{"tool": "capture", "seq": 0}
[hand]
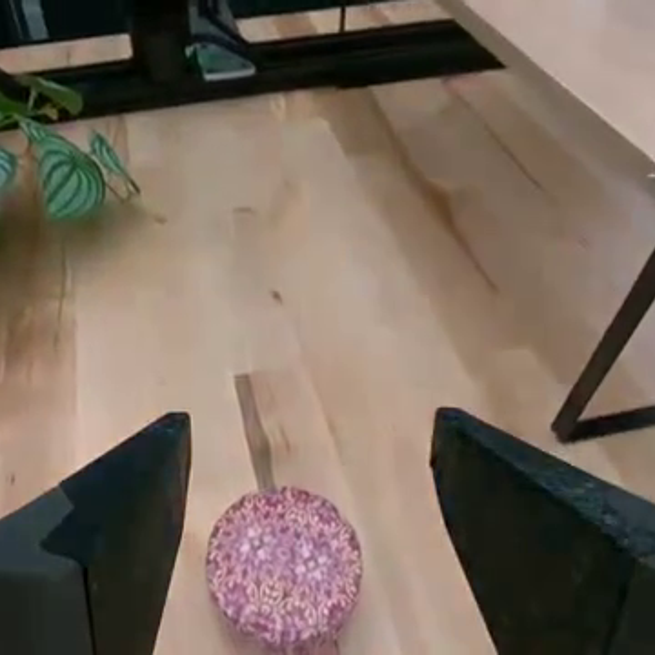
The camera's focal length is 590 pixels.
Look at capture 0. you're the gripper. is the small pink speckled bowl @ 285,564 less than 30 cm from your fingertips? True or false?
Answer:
true
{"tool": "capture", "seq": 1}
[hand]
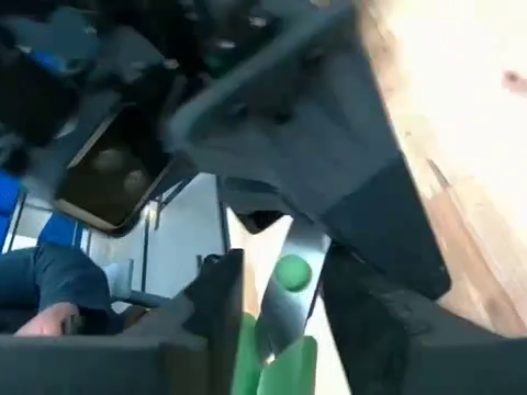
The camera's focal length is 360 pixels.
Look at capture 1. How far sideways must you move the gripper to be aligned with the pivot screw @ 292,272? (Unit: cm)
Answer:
right 0.3 cm
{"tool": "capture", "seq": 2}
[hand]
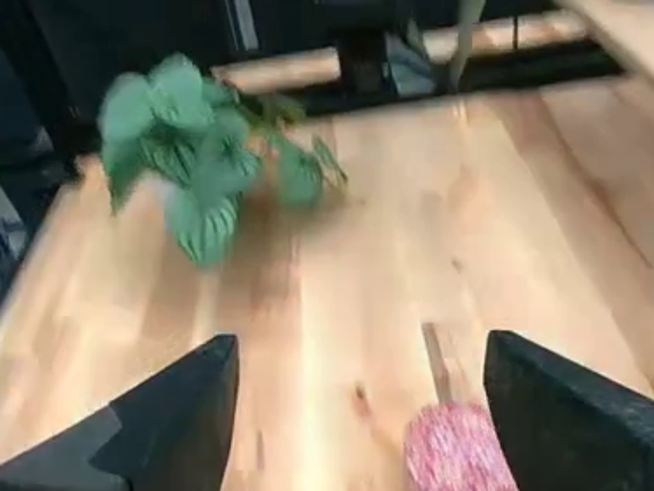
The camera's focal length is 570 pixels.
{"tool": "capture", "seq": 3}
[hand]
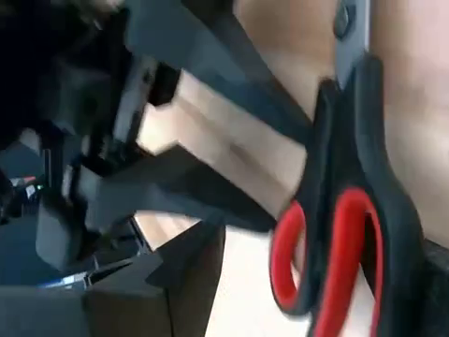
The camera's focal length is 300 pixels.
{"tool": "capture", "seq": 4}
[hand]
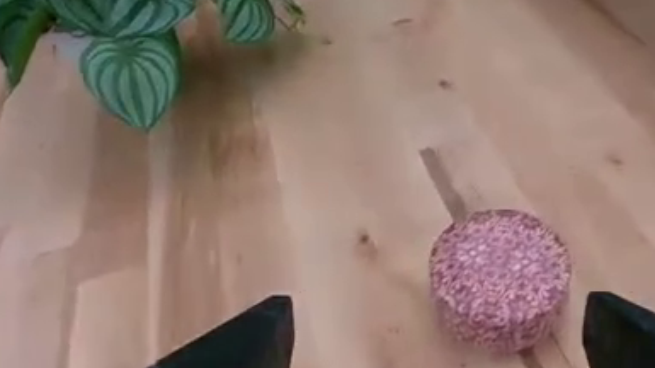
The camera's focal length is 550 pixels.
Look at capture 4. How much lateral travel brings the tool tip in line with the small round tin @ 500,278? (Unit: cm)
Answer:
right 3.9 cm
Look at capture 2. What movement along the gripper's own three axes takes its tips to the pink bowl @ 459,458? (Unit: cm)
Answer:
right 6.9 cm, then down 14.9 cm, then forward 14.7 cm
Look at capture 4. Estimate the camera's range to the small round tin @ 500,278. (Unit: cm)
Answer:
23.6 cm
